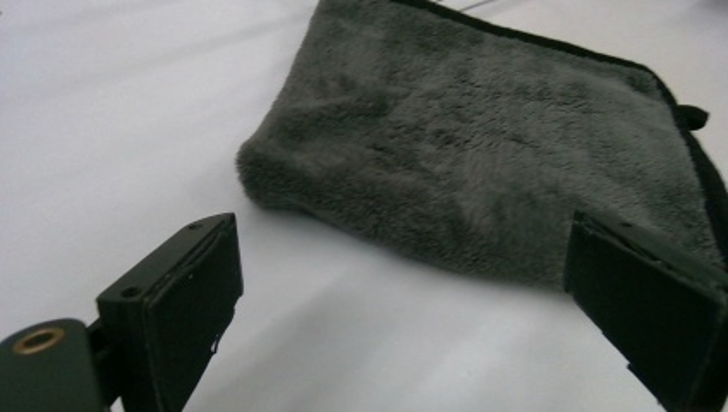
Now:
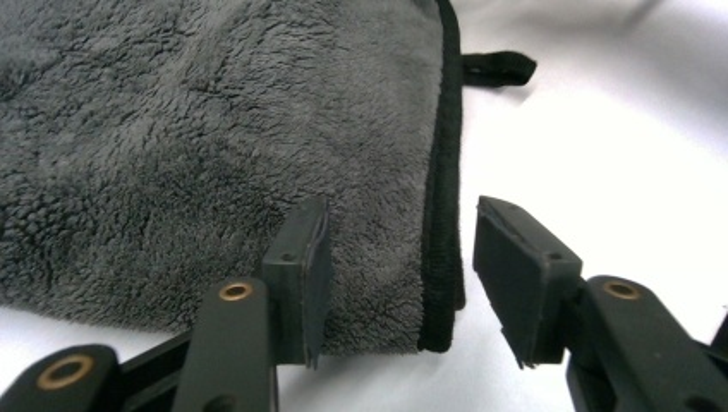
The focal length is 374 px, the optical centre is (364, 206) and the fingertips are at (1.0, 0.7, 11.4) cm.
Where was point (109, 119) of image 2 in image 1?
[454, 140]
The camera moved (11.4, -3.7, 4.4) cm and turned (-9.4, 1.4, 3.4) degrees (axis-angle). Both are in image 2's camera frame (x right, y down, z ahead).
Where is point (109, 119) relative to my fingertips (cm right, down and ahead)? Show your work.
Same point in image 1: (454, 140)
Lens distortion: small
Without the rotation = (454, 140) rotated by (9.4, -1.4, -3.4) degrees = (442, 70)
Shift in x = 442 - 109 = 333 px
Pixels from centre = 442 - 364 = 78 px
Depth = (focal length × move right - pixels from centre × move ahead) / shift = (374 × 11.4 - 78 × 4.4) / 333 = (4263.6 - 343.2) / 333 = 3920.4 / 333 = 11.8 cm
Right of the camera ≈ -8.2 cm
Down from the camera ≈ -2.8 cm
From the fingertips = (right, down, depth) - fingertips = (-8.2, -2.8, 11.8) - (1.0, 0.7, 11.4) = (-9.2, -3.5, 0.4) cm
Would closing now pinch that exact spot? no
